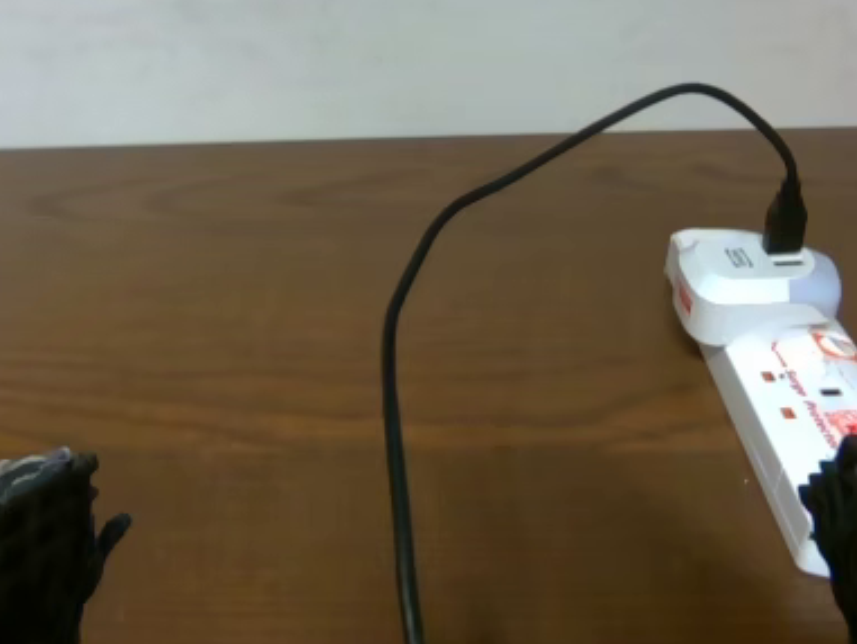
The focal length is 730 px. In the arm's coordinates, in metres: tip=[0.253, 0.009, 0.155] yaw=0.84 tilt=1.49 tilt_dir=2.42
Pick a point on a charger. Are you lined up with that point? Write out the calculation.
Charger: pixel (394, 437)
Spot straight below the gripper: below the picture
Error right in the picture ≈ -0.031 m
Error up in the picture ≈ 0.177 m
Picture right, in the arm's axes = (cos(yaw), sin(yaw)) = (cos(0.84), sin(0.84)) = (0.667, 0.745)
Picture up, in the arm's axes = (-sin(yaw), cos(yaw)) = (-0.745, 0.667)
Move = error right × picture right + error up × picture up = -0.031 × (0.667, 0.745) + 0.177 × (-0.745, 0.667) = (-0.153, 0.095) m
Target = tip + move = (0.253, 0.009) + (-0.153, 0.095) = (0.100, 0.104) m
Length of the move = √((-0.153)² + 0.095²) = 0.180 m
Lined up (within 0.02 m)? 0.180 ≥ 0.02, so no
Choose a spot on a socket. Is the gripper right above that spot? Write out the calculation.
Socket: pixel (808, 408)
Spot straight below the gripper: below the picture
Error right in the picture ≈ 0.142 m
Error up in the picture ≈ 0.162 m
Picture right, in the arm's axes = (cos(yaw), sin(yaw)) = (cos(0.84), sin(0.84)) = (0.667, 0.745)
Picture up, in the arm's axes = (-sin(yaw), cos(yaw)) = (-0.745, 0.667)
Move = error right × picture right + error up × picture up = 0.142 × (0.667, 0.745) + 0.162 × (-0.745, 0.667) = (-0.026, 0.214) m
Target = tip + move = (0.253, 0.009) + (-0.026, 0.214) = (0.227, 0.223) m
Length of the move = √((-0.026)² + 0.214²) = 0.216 m
Lined up (within 0.02 m)? 0.216 ≥ 0.02, so no
